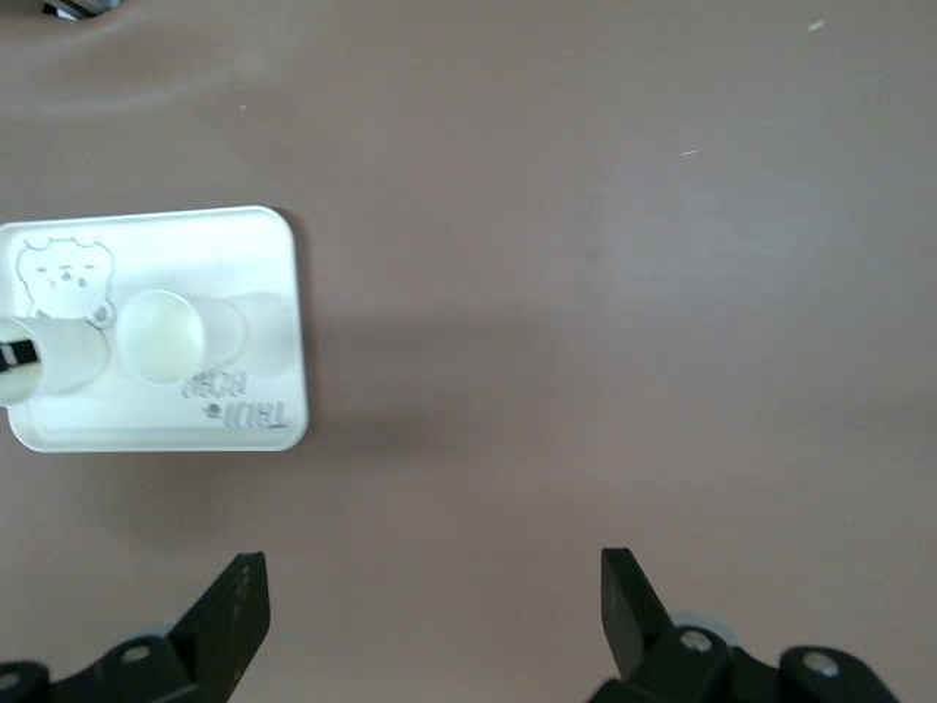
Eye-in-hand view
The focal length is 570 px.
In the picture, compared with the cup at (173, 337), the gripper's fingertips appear lower.
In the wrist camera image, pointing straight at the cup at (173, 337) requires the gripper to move up.
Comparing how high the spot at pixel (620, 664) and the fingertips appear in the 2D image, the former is lower.
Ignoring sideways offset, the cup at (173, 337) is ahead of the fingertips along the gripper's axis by 316 mm.
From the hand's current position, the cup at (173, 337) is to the left.
